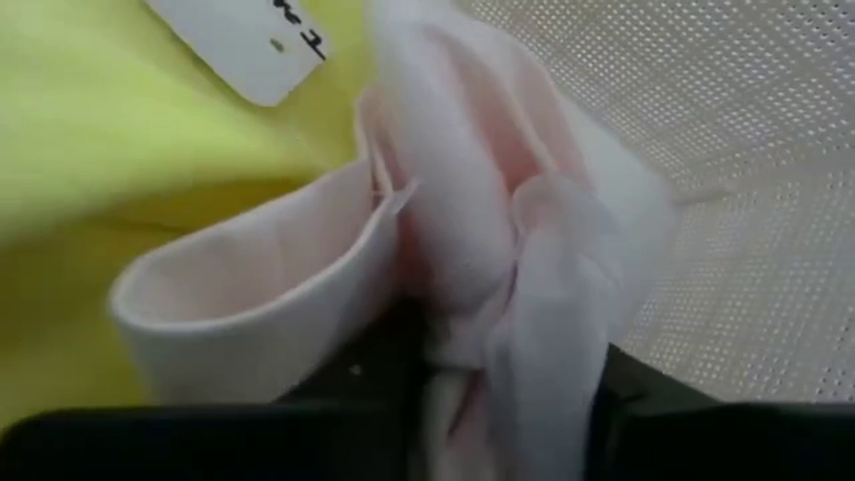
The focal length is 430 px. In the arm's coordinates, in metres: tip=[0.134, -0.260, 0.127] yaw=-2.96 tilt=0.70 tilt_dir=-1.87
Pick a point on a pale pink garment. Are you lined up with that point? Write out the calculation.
Pale pink garment: pixel (494, 227)
Where the gripper would land if it went straight down: (477, 316)
Error right in the image ≈ -0.008 m, ignoring height (the point only appears right of the landing spot because of the viewpoint)
Error up in the image ≈ 0.016 m
Image right, in the arm's axes = (cos(yaw), sin(yaw)) = (cos(-2.96), sin(-2.96)) = (-0.984, -0.181)
Image up, in the arm's axes = (-sin(yaw), cos(yaw)) = (0.181, -0.984)
Move = error right * image right + error up * image up = -0.008 * (-0.984, -0.181) + 0.016 * (0.181, -0.984) = (0.011, -0.014) m
Goal = tip + move = (0.134, -0.260) + (0.011, -0.014) = (0.145, -0.274) m
Distance to move = sqrt(0.011^2 + (-0.014)^2) = 0.018 m
Lined up (within 0.02 m)? 0.018 < 0.02, so yes
